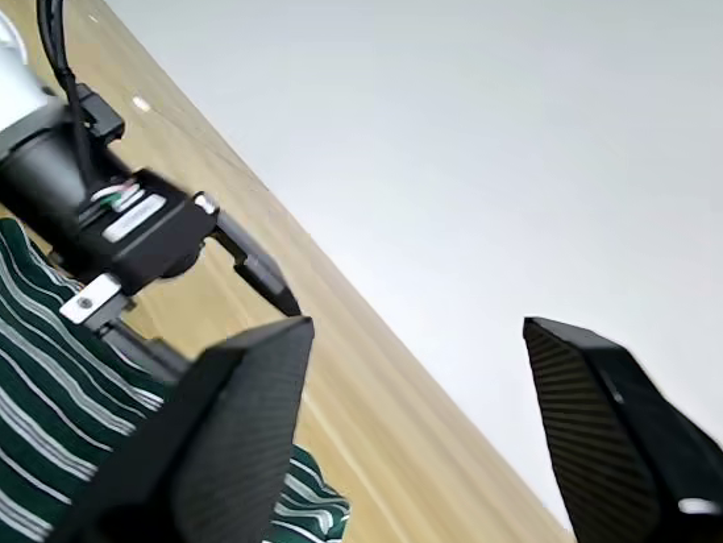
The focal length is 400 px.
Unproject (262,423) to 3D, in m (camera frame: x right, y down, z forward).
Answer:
(-0.019, 0.029, 0.076)

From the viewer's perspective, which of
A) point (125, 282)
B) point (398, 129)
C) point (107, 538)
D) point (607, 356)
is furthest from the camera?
point (398, 129)

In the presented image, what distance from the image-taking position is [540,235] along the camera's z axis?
63.2 cm

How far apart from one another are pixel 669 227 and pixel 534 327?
2.086ft

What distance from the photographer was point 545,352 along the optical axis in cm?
8.3

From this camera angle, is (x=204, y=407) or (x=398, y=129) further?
(x=398, y=129)

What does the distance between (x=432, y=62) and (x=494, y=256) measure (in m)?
0.37

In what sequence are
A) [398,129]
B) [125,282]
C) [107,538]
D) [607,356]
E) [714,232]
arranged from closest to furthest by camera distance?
[107,538]
[607,356]
[125,282]
[714,232]
[398,129]

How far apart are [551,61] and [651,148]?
0.21 meters

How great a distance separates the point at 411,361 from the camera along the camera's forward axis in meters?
0.71

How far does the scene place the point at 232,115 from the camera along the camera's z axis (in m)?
0.88

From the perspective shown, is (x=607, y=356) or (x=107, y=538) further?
(x=607, y=356)

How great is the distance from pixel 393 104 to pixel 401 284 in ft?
1.10

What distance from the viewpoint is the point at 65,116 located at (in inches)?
8.58

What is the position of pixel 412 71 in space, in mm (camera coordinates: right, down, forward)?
(94, -360, 749)

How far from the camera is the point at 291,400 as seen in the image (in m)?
0.09

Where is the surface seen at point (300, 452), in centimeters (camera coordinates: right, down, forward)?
(-5.3, 15.9, 34.3)

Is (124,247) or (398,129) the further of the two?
(398,129)

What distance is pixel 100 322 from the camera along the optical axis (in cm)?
19.1

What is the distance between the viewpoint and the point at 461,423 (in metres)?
0.65

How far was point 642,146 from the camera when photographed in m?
0.60

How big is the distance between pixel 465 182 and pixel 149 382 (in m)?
0.57

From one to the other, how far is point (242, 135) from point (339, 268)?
1.198 ft
